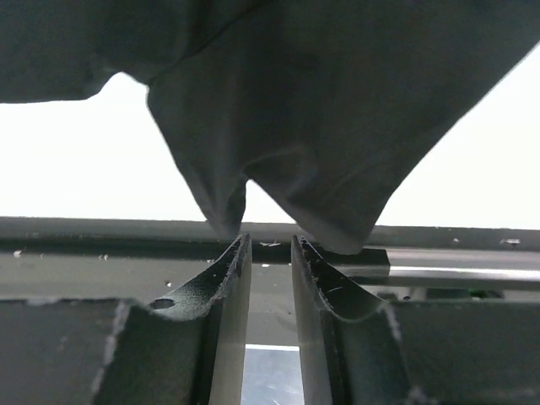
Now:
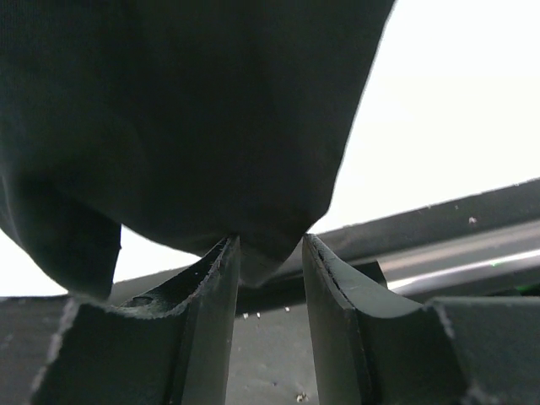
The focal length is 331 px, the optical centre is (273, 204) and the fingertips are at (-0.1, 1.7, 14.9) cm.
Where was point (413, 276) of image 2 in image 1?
[407, 266]
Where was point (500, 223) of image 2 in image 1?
[472, 246]
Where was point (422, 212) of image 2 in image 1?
[429, 228]
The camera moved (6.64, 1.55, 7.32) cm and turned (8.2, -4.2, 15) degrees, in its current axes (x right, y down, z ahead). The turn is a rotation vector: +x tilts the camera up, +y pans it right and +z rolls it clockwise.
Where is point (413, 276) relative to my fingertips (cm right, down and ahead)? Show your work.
In image 1: (407, 266)
Lens distortion: small
With the camera's turn undone = (407, 266) rotated by (-8.2, 4.2, -15) degrees = (459, 276)
Parallax in x = 459 - 413 = 46 px
Pixels from centre = 459 - 273 = 186 px
Depth = (focal length × move right - pixels from centre × move ahead) / parallax = (331 × 6.64 - 186 × 7.32) / 46 = (2197.84 - 1361.52) / 46 = 836.32 / 46 = 18.2 cm
Right of the camera = (x - centre x) × depth / focal length = (413 - 273) × 18.2 / 331 = 7.7 cm
Down from the camera = (y - centre y) × depth / focal length = (276 - 204) × 18.2 / 331 = 4.0 cm
From the fingertips = (right, down, depth) - fingertips = (7.7, 4.0, 18.2) - (-0.1, 1.7, 14.9) = (7.8, 2.3, 3.3) cm
If I closed now, would that point be between the fingertips? no
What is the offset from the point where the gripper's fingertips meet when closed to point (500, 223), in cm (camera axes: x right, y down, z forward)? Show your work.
In image 1: (472, 246)
Lens distortion: small
With the camera's turn undone = (472, 246) rotated by (-8.2, 4.2, -15) degrees = (521, 237)
Parallax in x = 521 - 500 = 21 px
Pixels from centre = 521 - 273 = 248 px
Depth = (focal length × move right - pixels from centre × move ahead) / parallax = (331 × 6.64 - 248 × 7.32) / 21 = (2197.84 - 1815.36) / 21 = 382.48 / 21 = 18.2 cm
Right of the camera ≈ 12.7 cm
Down from the camera ≈ 1.0 cm
From the fingertips = (right, down, depth) - fingertips = (12.7, 1.0, 18.2) - (-0.1, 1.7, 14.9) = (12.8, -0.7, 3.3) cm
If I closed now, would that point be between the fingertips? no
